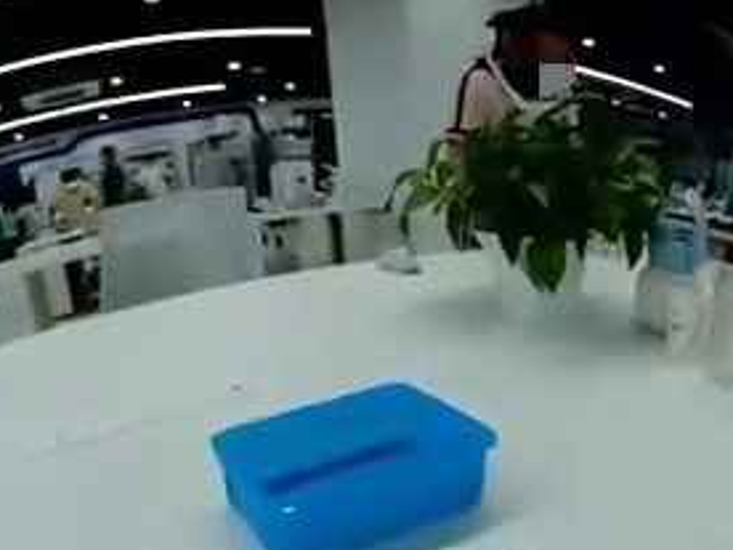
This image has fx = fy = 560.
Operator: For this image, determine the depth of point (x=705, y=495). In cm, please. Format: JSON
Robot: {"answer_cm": 36.9}
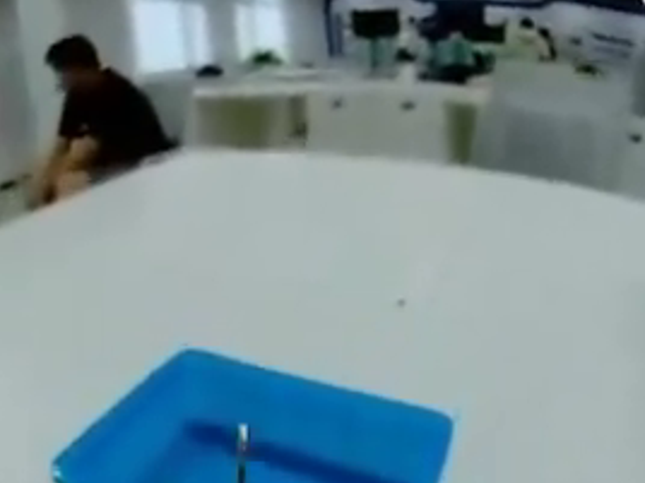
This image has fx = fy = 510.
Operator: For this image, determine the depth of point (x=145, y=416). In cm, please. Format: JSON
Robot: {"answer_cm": 27.2}
